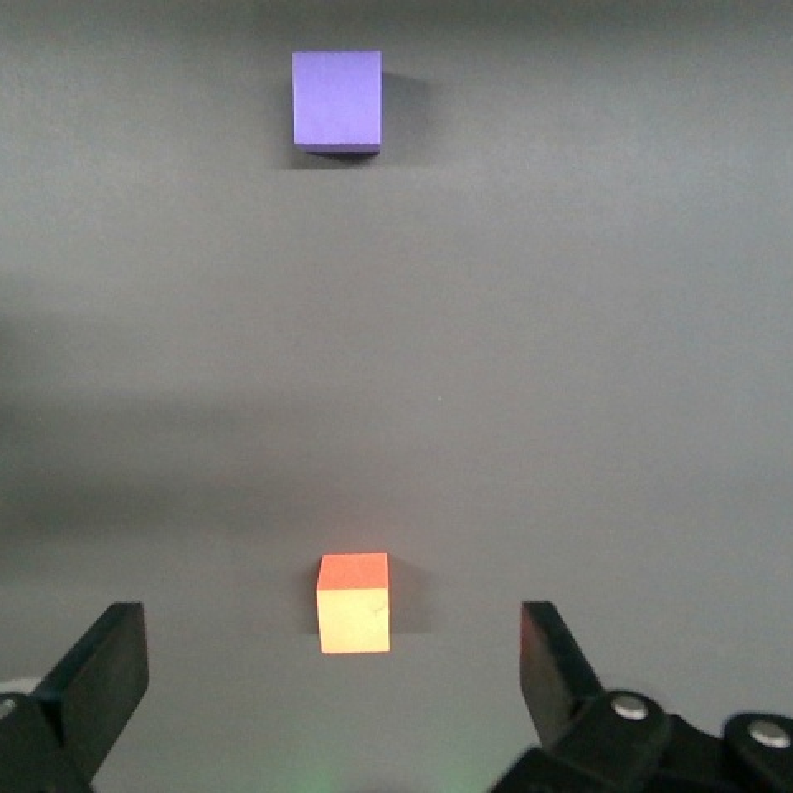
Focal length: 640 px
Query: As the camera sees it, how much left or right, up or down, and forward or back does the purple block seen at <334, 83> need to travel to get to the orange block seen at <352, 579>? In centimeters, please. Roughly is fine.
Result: right by 1, down by 37, forward by 12
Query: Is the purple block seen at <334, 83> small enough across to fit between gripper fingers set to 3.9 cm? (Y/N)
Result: N.
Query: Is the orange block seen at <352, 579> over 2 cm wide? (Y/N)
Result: Y.
